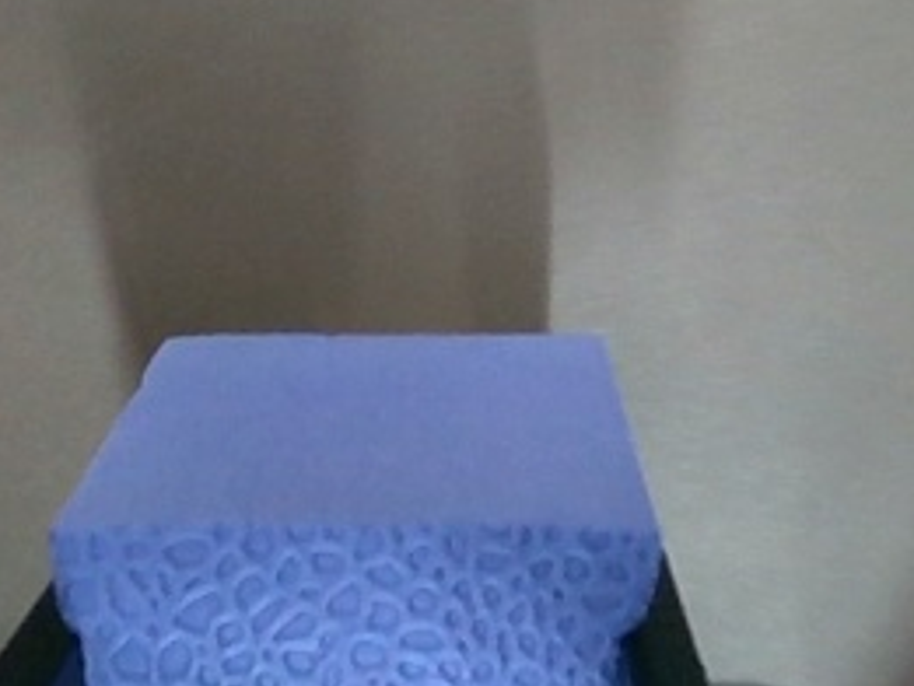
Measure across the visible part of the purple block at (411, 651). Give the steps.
Actual size ≈ 5.1 cm
Edges: (90, 655), (618, 650)
Size in the image = √((618 − 90)² + (655 − 650)²) = 528 px
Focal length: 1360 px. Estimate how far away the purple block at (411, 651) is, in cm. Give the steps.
Depth = focal length × actual size / size in the image = 1360 × 5.1 / 528 = 13.1 cm
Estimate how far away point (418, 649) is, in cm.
13.1
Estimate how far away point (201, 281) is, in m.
0.217
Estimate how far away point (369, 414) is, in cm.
15.9
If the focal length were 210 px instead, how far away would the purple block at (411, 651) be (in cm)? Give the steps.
Depth = focal length × actual size / size in the image = 210 × 5.1 / 528 = 2.0 cm
